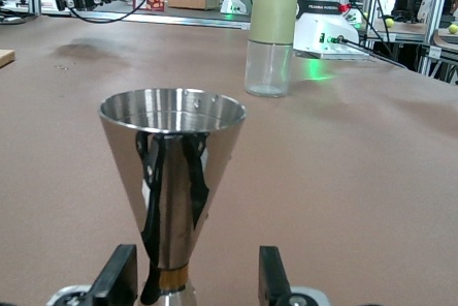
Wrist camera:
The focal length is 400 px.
- Give me the range from the camera to the jigger.
- Roughly 10.3 cm.
- To have my jaws aim straight at the jigger, which way in my camera view: up or down?
- Direction: up.
